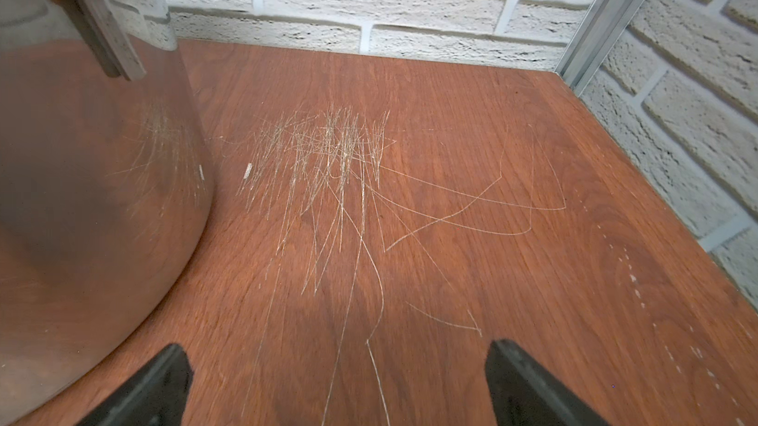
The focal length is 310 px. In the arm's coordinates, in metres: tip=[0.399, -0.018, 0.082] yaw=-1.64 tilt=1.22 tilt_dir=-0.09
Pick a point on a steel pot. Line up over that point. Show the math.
Steel pot: pixel (33, 176)
Spot straight below the gripper: (337, 408)
Error right in the image ≈ -0.100 m
Error up in the image ≈ 0.039 m
Image right, in the arm's axes = (cos(yaw), sin(yaw)) = (cos(-1.64), sin(-1.64)) = (-0.069, -0.998)
Image up, in the arm's axes = (-sin(yaw), cos(yaw)) = (0.998, -0.069)
Move = error right * image right + error up * image up = -0.100 * (-0.069, -0.998) + 0.039 * (0.998, -0.069) = (0.046, 0.097) m
Target = tip + move = (0.399, -0.018) + (0.046, 0.097) = (0.445, 0.079) m
Length of the move = sqrt(0.046^2 + 0.097^2) = 0.107 m
Lined up already (within 0.02 m)? 0.107 >= 0.02, so no
